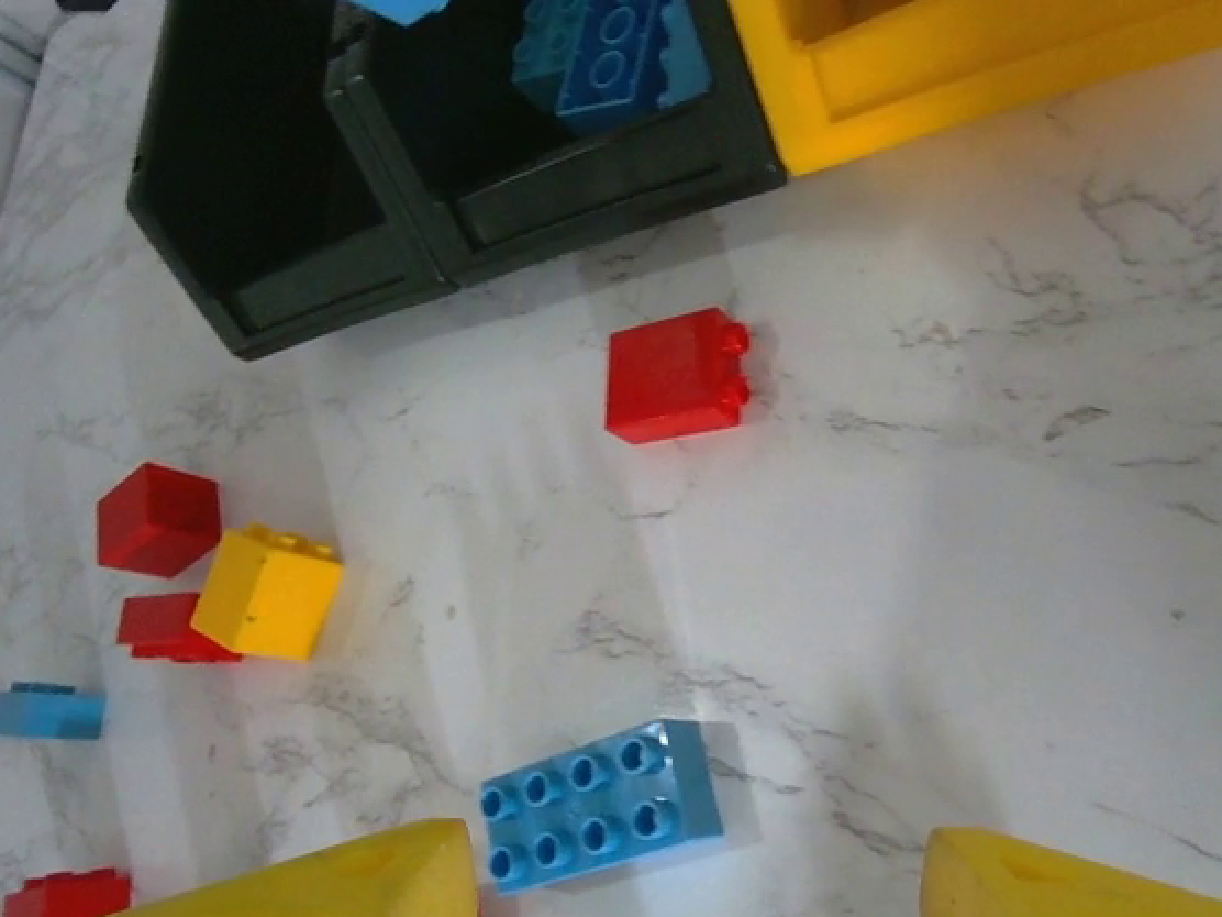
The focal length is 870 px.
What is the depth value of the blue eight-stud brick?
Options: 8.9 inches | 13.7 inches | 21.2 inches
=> 8.9 inches
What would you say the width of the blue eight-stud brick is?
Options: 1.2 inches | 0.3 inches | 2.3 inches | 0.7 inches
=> 1.2 inches
